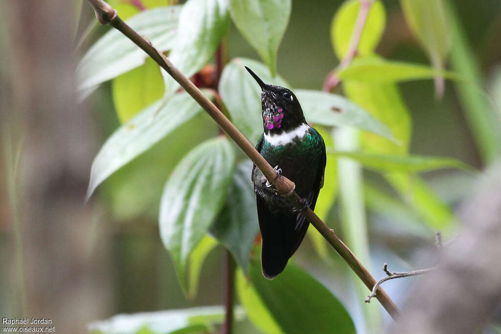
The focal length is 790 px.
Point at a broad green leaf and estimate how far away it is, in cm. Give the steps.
Pixel: (309, 100)
Endpoints: (219, 88), (389, 130)
Size in pixels = sqrt((389 - 219)**2 + (130 - 88)**2) = 175 px
Actual size ~ 8.0 cm
Distance from the camera = focal length * actual size / size in pixels = 790 * 8.0 / 175 = 36.1 cm
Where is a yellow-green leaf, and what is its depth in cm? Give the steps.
Pixel: (402, 162)
Endpoints: (329, 154), (471, 167)
Size in pixels = sqrt((471 - 329)**2 + (167 - 154)**2) = 143 px
Actual size ~ 6.9 cm
Distance from the camera = focal length * actual size / size in pixels = 790 * 6.9 / 143 = 38.1 cm
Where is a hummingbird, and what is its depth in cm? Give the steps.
Pixel: (290, 164)
Endpoints: (281, 272), (287, 88)
Size in pixels = sqrt((287 - 281)**2 + (272 - 88)**2) = 184 px
Actual size ~ 8.7 cm
Distance from the camera = focal length * actual size / size in pixels = 790 * 8.7 / 184 = 37.4 cm
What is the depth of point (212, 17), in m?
0.339
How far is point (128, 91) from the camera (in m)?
0.407
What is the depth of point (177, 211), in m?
0.352
